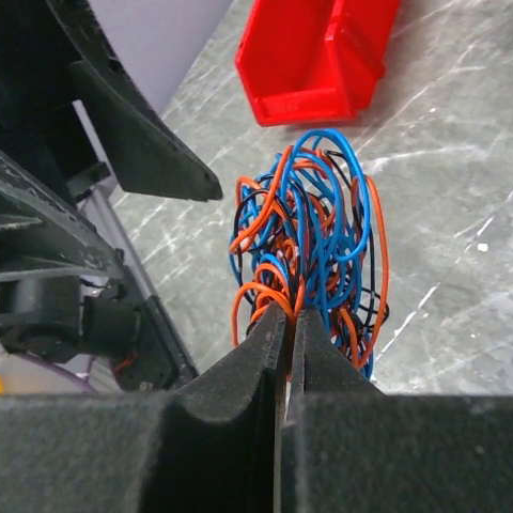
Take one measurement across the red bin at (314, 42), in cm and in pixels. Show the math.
Physical span: about 13.6 cm
Edges: (235, 63), (382, 63)
Span in the image = 382 - 235 = 147 px
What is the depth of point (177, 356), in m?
0.478
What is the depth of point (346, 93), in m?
0.381
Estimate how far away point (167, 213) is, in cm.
58.0
